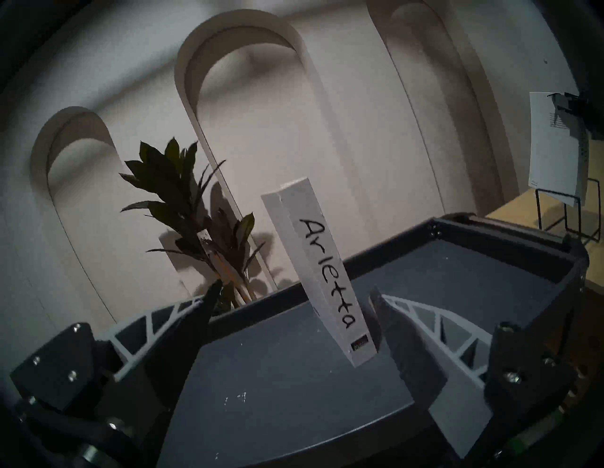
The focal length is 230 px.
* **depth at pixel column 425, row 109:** 154.8 centimeters
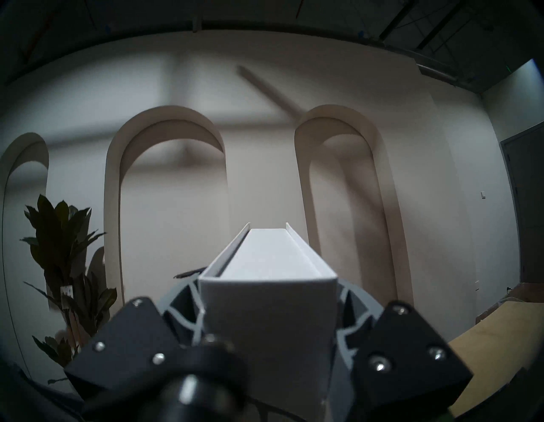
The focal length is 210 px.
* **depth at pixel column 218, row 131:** 139.7 centimeters
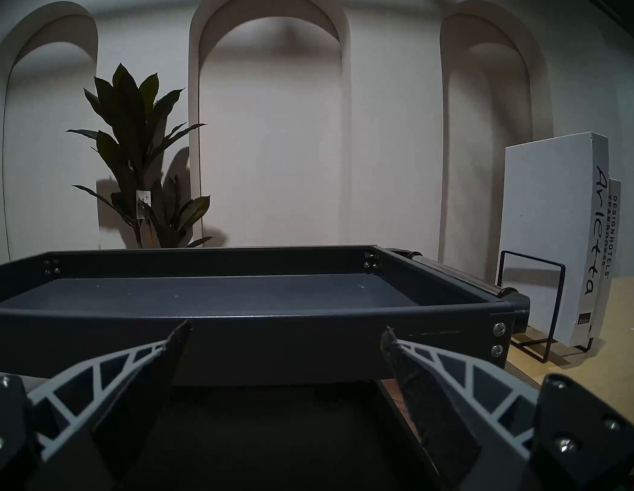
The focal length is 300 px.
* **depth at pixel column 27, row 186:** 137.9 centimeters
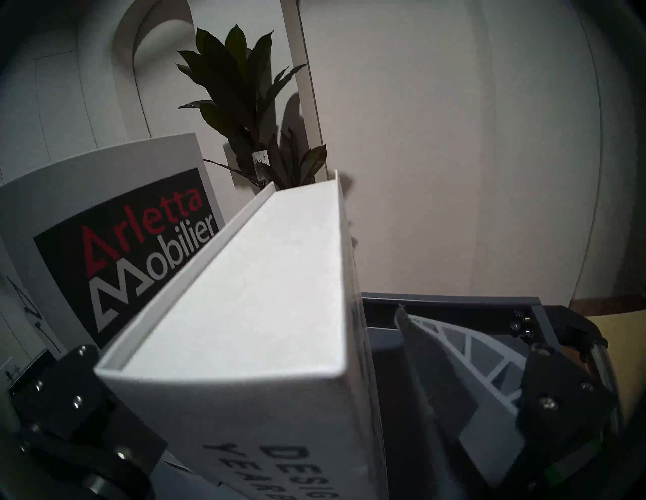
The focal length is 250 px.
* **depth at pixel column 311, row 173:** 114.2 centimeters
